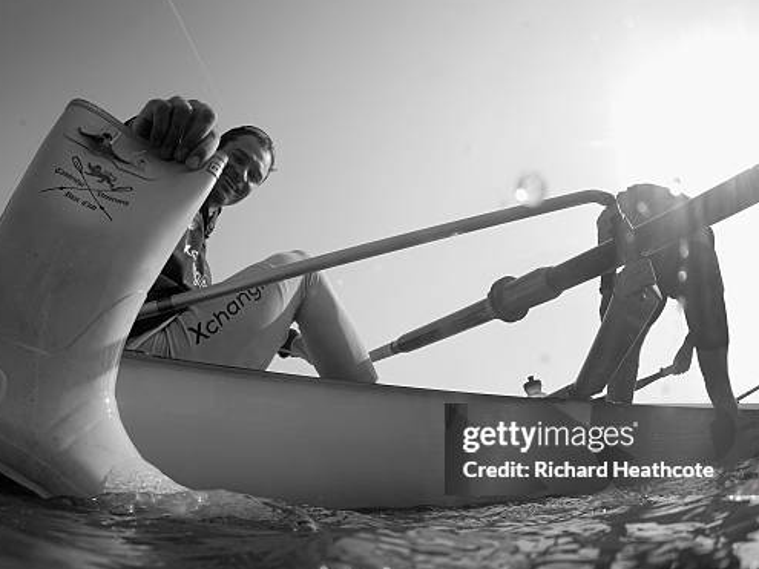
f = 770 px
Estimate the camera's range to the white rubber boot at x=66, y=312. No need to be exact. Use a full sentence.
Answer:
The camera's distance to the white rubber boot at x=66, y=312 comes out to 0.74 meters.
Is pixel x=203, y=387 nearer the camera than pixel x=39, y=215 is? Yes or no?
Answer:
no
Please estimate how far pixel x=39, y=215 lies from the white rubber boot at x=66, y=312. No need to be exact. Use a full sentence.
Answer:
The straight-line distance between pixel x=39, y=215 and the white rubber boot at x=66, y=312 is 0.10 meters.
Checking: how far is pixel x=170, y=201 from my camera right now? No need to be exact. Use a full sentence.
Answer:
The depth at pixel x=170, y=201 is 0.80 meters.
